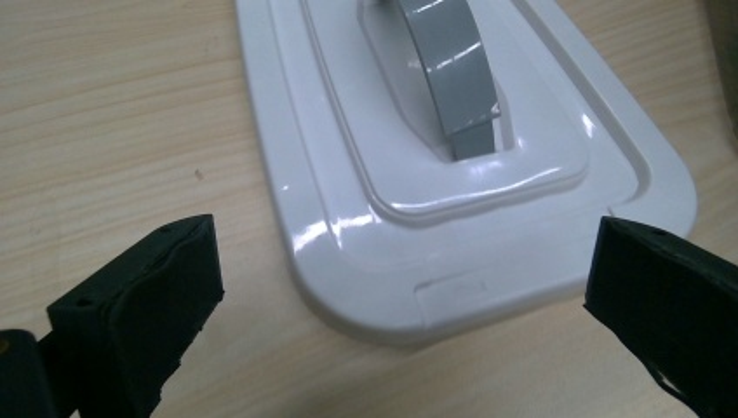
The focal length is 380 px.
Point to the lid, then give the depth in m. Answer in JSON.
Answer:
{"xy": [348, 235], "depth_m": 0.141}

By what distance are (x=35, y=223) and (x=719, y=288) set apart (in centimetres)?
21.1

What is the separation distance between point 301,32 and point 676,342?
0.20 m

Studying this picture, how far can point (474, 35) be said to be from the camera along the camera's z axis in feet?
0.47

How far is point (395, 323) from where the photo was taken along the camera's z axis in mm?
125

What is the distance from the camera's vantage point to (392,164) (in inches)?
6.10

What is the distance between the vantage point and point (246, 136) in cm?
17.2

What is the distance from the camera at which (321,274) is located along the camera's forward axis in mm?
131

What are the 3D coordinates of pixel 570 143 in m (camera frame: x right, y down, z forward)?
(0.087, -0.029, 0.164)

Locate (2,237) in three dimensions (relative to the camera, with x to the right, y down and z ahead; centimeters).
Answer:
(-14.4, 1.1, 14.7)

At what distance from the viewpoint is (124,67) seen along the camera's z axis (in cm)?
19.1

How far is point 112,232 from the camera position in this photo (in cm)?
14.9

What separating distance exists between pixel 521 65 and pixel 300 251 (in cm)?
14.3

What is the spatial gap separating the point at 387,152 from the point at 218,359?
0.328 ft

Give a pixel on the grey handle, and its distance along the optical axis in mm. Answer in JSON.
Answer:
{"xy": [453, 74], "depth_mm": 144}

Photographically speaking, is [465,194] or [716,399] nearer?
[716,399]

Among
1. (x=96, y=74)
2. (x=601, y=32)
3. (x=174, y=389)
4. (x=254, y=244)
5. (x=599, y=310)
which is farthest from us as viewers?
(x=601, y=32)

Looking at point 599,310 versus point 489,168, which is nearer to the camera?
point 599,310

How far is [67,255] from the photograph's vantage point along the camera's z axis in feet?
0.47
